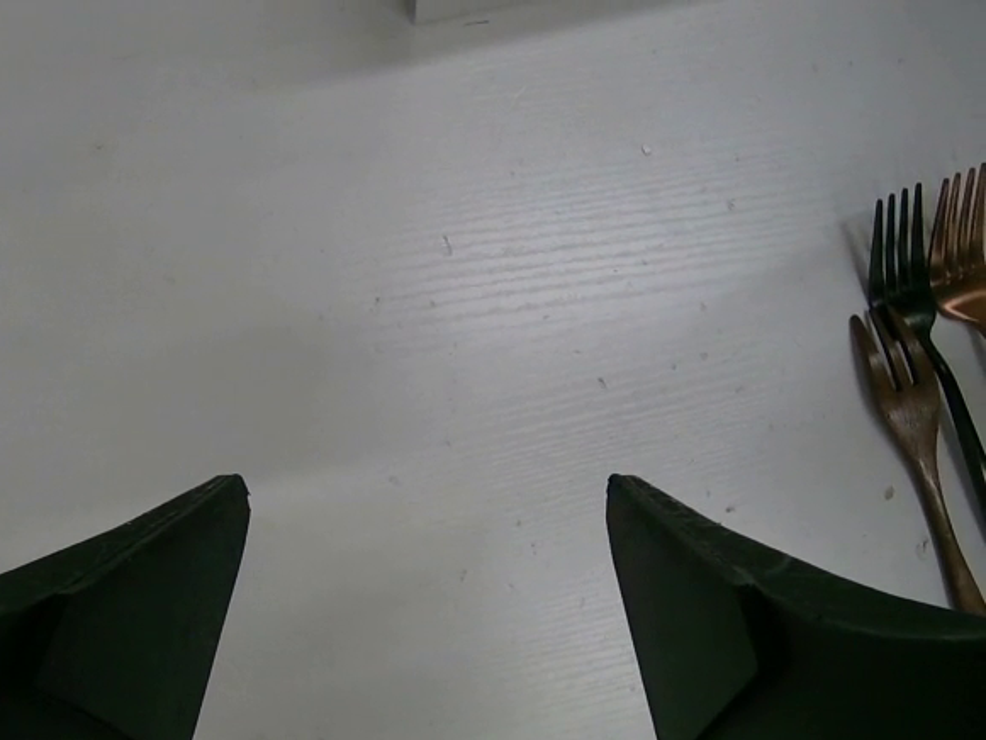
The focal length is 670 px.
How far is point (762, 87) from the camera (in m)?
0.267
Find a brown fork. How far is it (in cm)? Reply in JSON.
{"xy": [957, 258], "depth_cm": 27.0}
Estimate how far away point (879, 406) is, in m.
0.269
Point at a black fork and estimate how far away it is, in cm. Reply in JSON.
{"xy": [896, 258], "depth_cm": 26.8}
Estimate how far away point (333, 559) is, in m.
0.252
